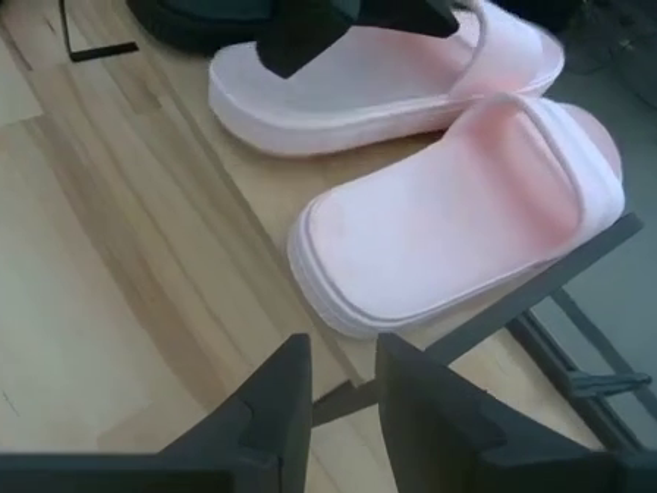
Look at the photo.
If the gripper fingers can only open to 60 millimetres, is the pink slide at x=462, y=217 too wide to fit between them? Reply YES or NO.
YES
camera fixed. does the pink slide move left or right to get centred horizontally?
left
